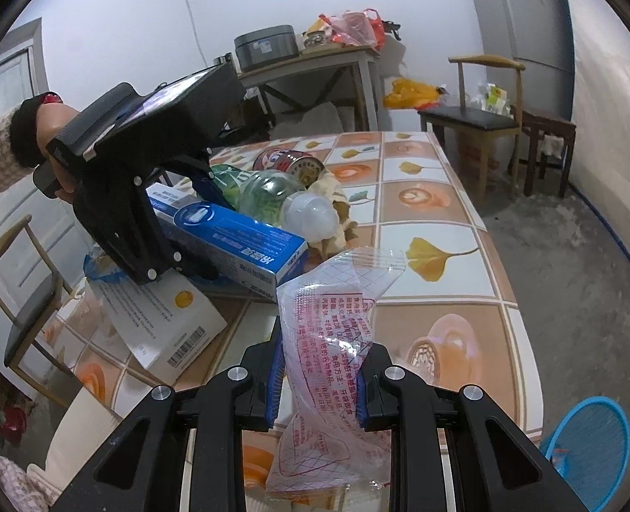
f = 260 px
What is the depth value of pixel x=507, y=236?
The camera is 0.775 meters from pixel x=507, y=236.

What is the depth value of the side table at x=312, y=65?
The camera is 0.753 meters from the side table at x=312, y=65.

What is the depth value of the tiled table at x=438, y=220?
The camera is 0.224 meters from the tiled table at x=438, y=220.

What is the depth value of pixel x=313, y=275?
The camera is 0.110 meters from pixel x=313, y=275.

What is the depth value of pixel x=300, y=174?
The camera is 0.283 meters from pixel x=300, y=174.

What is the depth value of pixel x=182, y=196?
The camera is 0.242 meters from pixel x=182, y=196.

